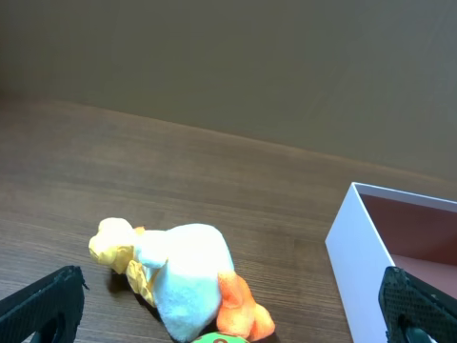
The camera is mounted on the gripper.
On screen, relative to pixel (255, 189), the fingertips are lower.
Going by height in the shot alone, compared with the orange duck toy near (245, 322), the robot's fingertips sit higher.
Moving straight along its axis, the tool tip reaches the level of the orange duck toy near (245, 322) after 4 in.
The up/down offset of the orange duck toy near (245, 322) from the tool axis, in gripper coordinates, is 5 in down.
